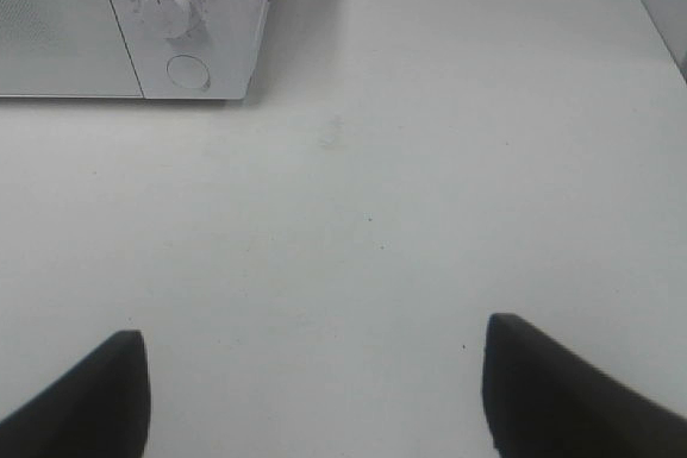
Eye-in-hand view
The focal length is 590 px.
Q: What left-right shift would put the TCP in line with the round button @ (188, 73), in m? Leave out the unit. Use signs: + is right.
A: -0.092
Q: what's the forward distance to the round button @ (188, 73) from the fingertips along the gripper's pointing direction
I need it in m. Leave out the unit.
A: 0.419
